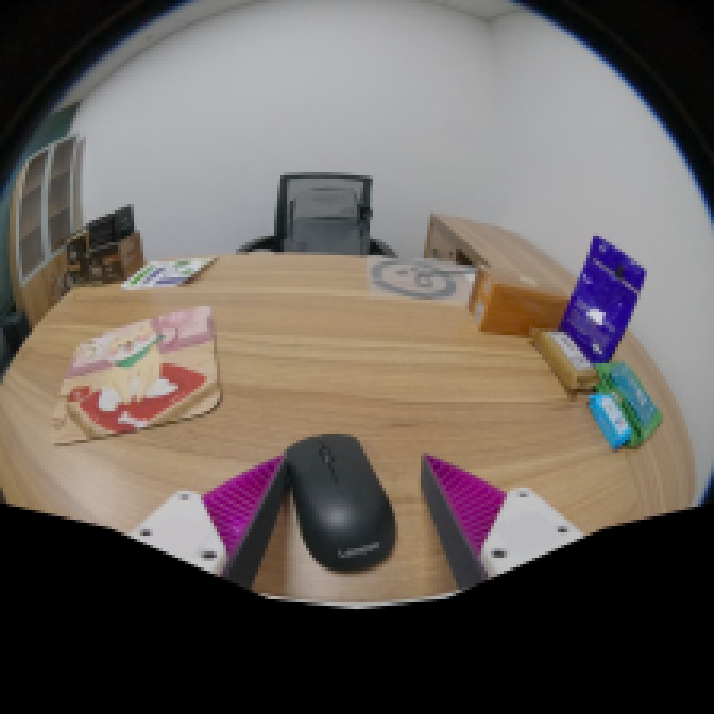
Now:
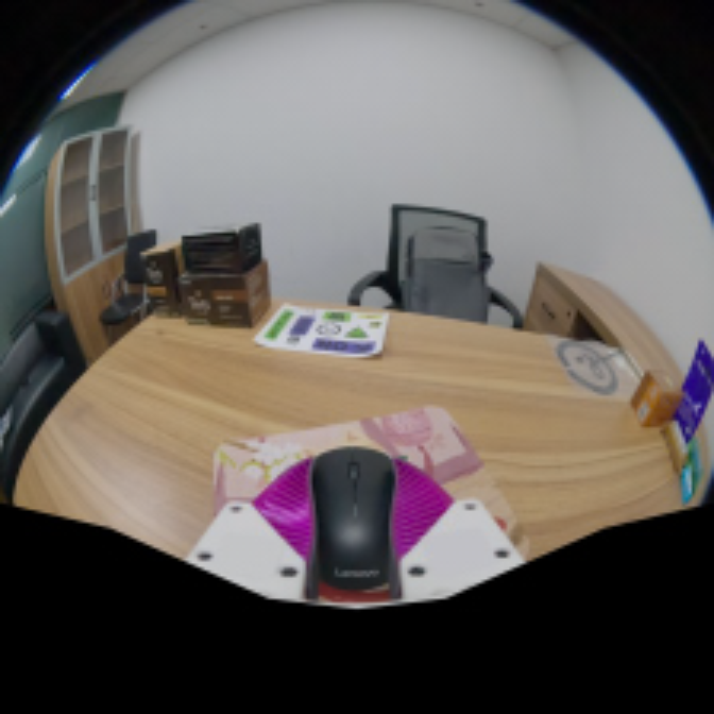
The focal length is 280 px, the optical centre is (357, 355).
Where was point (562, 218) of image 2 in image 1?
[469, 174]
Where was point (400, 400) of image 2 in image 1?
[185, 305]
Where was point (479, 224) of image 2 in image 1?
[365, 183]
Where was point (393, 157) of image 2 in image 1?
[294, 133]
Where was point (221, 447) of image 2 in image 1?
[80, 345]
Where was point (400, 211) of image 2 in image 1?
[288, 180]
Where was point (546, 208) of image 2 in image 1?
[451, 166]
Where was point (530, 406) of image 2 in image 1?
[297, 302]
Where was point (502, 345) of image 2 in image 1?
[306, 265]
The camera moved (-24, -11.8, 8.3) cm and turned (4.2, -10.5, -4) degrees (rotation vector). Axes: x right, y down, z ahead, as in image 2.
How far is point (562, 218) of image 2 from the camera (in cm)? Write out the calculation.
Match in image 1: (469, 174)
Lens distortion: too large to triangulate
Depth ≈ 114.4 cm
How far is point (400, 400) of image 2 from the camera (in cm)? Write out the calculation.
Match in image 1: (185, 305)
Lens distortion: too large to triangulate
Depth ≈ 33.1 cm
